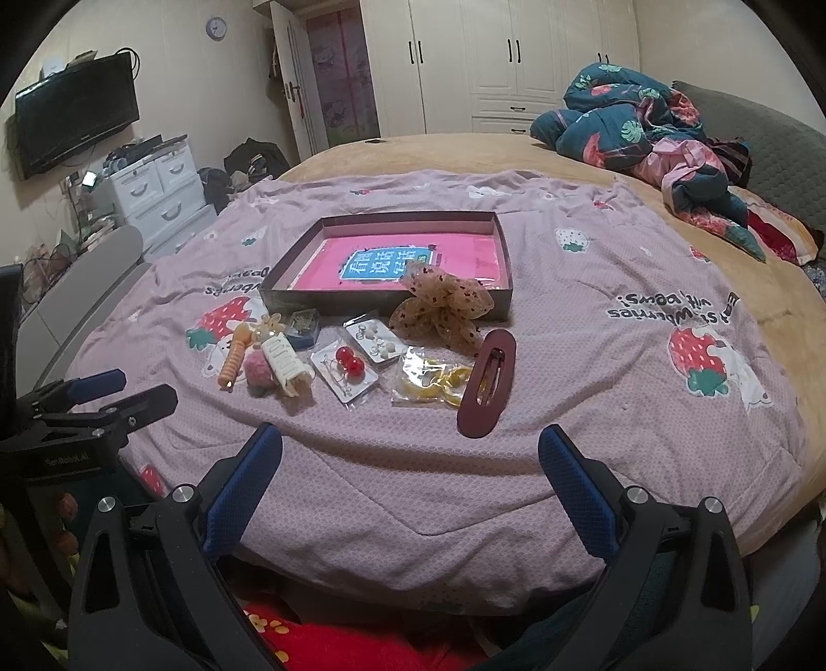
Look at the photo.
Question: Answer false or true: the maroon clip is to the left of the packet seen at 350,362.
Answer: false

Question: If this photo were mirrored horizontally, which would appear on the right, the packet seen at 350,362 or the maroon clip?
Answer: the packet

Question: Suppose the image is mirrored across its horizontal midline. Is the shallow dark box seen at 289,297 then right or left of centre?
Answer: left

